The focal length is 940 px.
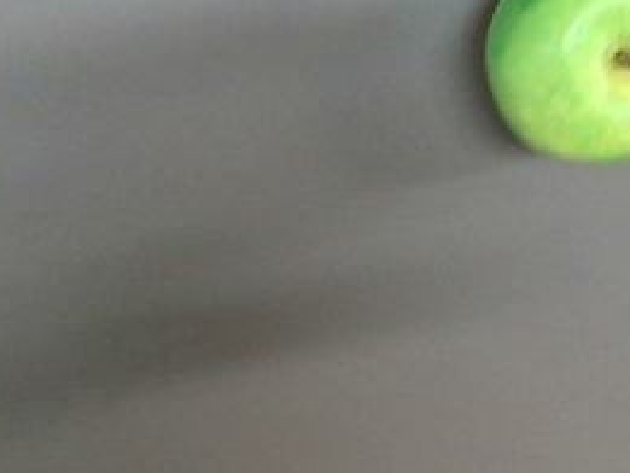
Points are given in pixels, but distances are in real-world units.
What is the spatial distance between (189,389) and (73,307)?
0.204 ft

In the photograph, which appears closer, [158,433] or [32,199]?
[32,199]

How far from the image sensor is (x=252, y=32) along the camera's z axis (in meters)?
0.378

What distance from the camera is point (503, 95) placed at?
34.4cm

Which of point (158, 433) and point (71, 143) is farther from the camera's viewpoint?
point (158, 433)

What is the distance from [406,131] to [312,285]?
0.078 metres

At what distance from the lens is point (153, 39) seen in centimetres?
37.9

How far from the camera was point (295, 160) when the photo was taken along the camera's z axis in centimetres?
39.2

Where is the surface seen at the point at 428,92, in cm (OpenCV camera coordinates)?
(4.7, -5.8, 38.5)

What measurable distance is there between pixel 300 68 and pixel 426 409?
6.40 inches

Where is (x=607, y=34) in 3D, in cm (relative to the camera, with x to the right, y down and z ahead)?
(10.0, -6.9, 32.0)

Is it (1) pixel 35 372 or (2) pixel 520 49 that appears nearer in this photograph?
(2) pixel 520 49

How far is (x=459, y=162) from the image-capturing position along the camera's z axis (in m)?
0.392

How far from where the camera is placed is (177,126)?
38.8 cm

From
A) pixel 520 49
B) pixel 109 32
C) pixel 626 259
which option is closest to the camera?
pixel 520 49

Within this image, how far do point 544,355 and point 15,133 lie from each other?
0.808 feet

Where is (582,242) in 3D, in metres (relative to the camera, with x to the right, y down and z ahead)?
(0.117, 0.003, 0.402)

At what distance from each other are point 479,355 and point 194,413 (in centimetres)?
13.1

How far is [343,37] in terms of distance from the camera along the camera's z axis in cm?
37.9

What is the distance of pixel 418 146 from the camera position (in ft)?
1.281

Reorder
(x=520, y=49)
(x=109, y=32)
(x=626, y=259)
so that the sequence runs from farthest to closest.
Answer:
(x=626, y=259) > (x=109, y=32) > (x=520, y=49)

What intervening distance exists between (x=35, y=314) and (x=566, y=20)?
0.822 feet

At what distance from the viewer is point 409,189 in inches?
15.57
